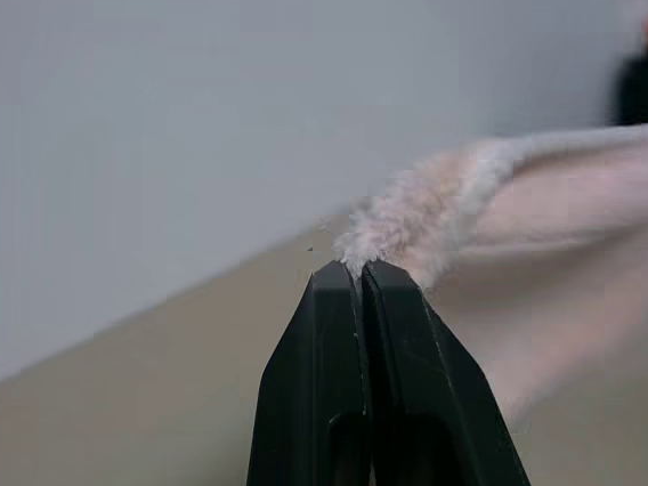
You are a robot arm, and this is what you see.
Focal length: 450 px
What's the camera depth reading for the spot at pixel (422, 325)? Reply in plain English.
Measured from the camera, the spot at pixel (422, 325) is 0.070 metres away.
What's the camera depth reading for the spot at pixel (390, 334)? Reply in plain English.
Measured from the camera, the spot at pixel (390, 334) is 0.068 metres away.
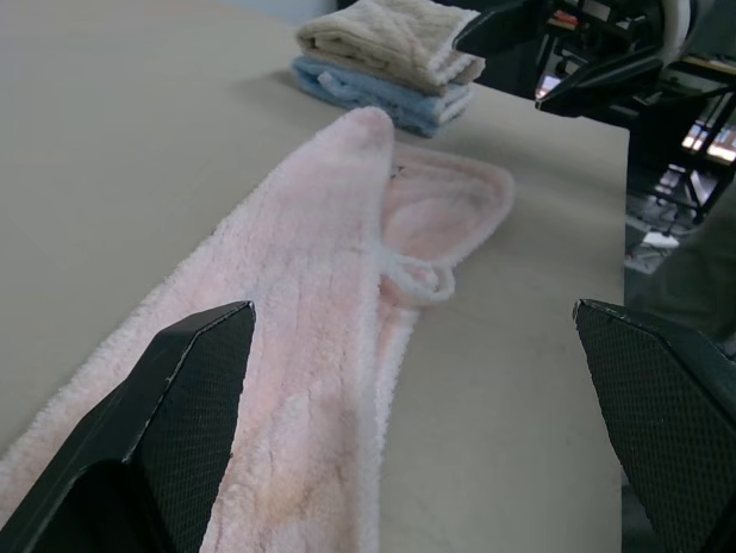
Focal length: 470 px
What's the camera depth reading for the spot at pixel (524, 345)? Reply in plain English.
Measured from the camera, the spot at pixel (524, 345) is 0.227 metres away.
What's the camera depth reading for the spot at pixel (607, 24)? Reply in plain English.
Measured from the camera, the spot at pixel (607, 24) is 0.271 metres away.
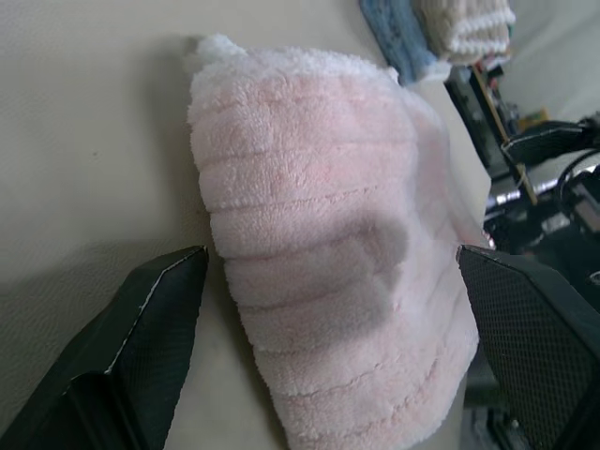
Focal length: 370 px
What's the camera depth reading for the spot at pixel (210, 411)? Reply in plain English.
Measured from the camera, the spot at pixel (210, 411) is 0.082 metres away.
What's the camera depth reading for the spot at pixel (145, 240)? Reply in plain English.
Measured from the camera, the spot at pixel (145, 240) is 0.087 metres away.
